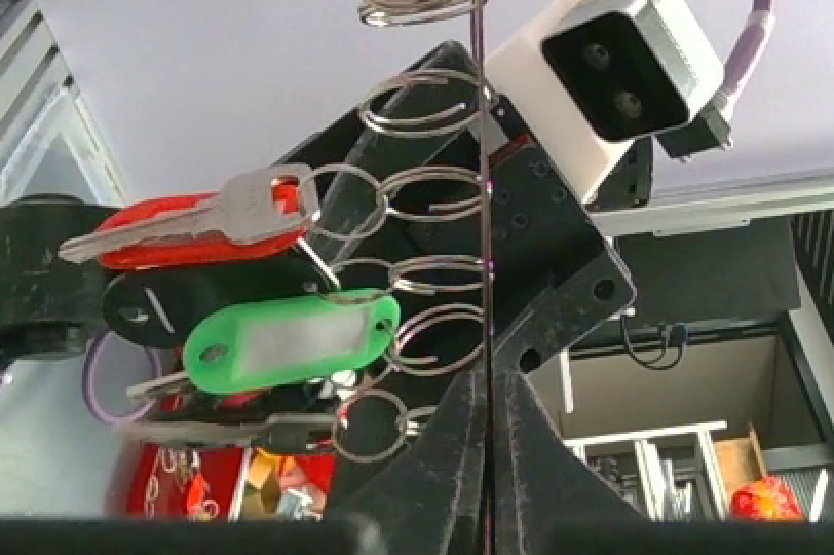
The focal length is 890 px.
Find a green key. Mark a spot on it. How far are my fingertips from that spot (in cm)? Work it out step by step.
Where the fingertips would meet: at (494, 376), depth ≈ 14.9 cm
Green key: at (282, 342), depth ≈ 21.4 cm
Ahead = object depth - fingertip depth = 21.4 - 14.9 = 6.5 cm
Right of the fingertips ≈ -5.2 cm
Down from the fingertips ≈ 0.0 cm
Distance = √(ahead² + right² + down²) = √(6.5² + (-5.2)² + 0.0²) = 8.3 cm
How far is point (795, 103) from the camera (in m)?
0.859
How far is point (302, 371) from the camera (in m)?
0.215
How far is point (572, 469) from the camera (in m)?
0.097
